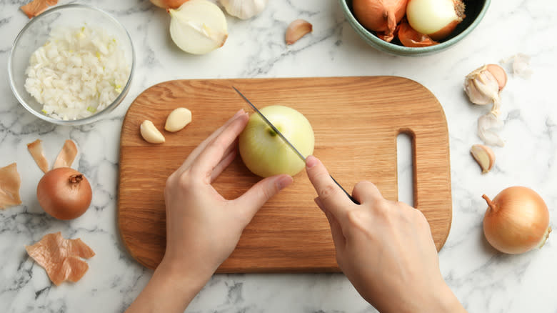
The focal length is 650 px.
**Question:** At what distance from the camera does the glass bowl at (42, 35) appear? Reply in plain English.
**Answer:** The glass bowl at (42, 35) appears at a camera distance of 736 mm.

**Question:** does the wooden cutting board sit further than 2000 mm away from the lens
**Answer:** No

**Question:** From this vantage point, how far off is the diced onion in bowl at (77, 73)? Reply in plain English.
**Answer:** Measured from the camera, the diced onion in bowl at (77, 73) is 719 mm away.

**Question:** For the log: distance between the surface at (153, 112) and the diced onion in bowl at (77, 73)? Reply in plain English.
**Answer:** As the crow flies, the surface at (153, 112) to the diced onion in bowl at (77, 73) is 94 mm.

